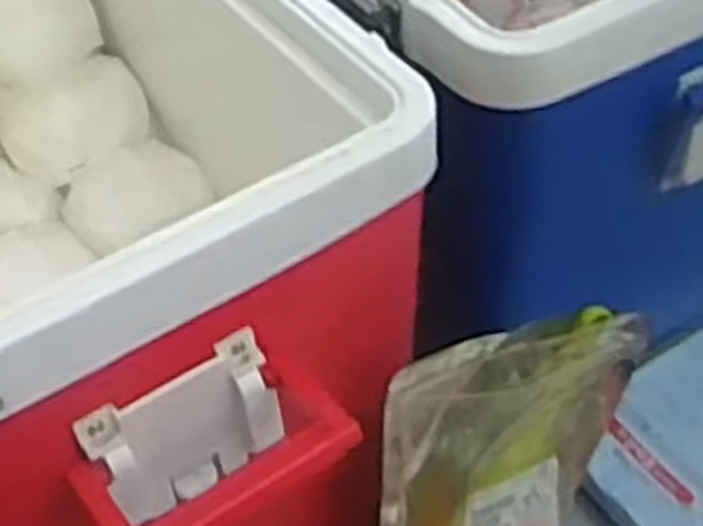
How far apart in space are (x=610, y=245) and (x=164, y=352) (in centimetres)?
29.3

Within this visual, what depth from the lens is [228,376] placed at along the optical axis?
47.4 cm

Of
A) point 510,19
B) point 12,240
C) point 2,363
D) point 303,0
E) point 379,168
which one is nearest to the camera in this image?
point 2,363

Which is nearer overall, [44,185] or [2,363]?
[2,363]

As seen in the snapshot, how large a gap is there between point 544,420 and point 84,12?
39.3 centimetres

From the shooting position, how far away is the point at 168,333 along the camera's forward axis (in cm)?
45.4

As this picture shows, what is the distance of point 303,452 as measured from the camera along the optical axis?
44.4 cm

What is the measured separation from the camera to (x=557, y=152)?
57.4 cm

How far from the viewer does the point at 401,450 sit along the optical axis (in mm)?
567

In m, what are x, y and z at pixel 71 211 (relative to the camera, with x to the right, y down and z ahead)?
(-0.172, -0.032, 0.695)

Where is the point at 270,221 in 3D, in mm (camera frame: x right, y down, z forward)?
(-33, -17, 460)

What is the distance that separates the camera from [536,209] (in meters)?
0.604

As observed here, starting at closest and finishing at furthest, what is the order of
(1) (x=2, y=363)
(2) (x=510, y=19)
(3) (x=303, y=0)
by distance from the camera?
(1) (x=2, y=363), (3) (x=303, y=0), (2) (x=510, y=19)

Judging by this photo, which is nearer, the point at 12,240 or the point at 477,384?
the point at 477,384

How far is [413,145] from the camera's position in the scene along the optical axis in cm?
48.1

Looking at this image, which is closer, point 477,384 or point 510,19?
point 477,384

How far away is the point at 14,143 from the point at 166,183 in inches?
3.99

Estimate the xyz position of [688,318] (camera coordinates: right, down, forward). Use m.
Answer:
(0.237, 0.038, 0.782)

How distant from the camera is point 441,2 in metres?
0.528

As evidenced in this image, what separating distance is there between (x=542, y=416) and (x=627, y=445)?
6.92 inches

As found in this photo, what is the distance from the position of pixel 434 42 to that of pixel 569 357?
0.582 ft

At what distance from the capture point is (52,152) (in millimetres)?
705

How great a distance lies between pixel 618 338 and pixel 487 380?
77mm
